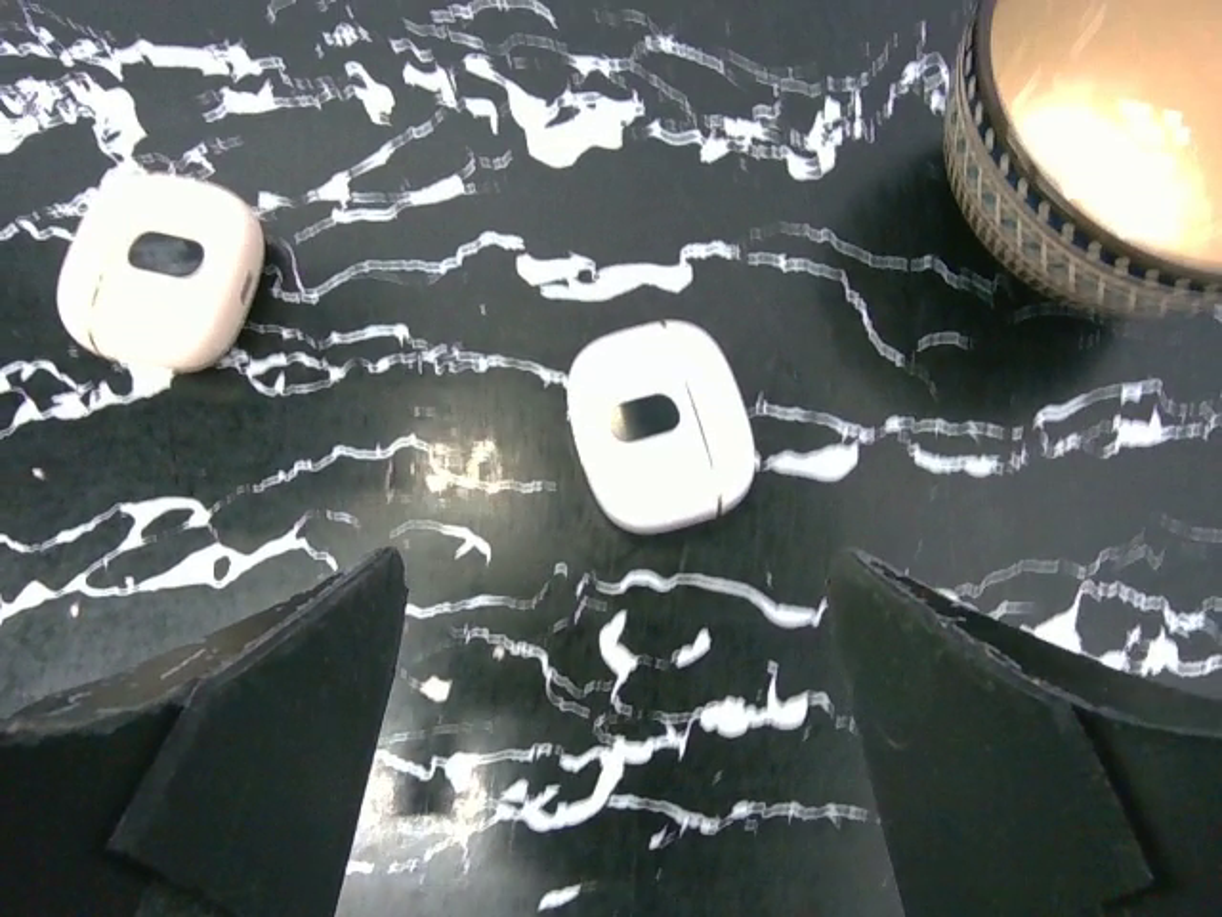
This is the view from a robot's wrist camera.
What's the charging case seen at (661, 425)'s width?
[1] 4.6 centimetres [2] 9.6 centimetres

[1] 4.6 centimetres

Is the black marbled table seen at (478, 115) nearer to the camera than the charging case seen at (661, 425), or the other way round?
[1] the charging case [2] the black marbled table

[1] the charging case

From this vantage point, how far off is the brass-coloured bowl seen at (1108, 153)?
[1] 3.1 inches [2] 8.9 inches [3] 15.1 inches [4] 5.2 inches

[2] 8.9 inches

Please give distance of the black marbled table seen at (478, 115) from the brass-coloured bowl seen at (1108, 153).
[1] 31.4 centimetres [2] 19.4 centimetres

[2] 19.4 centimetres

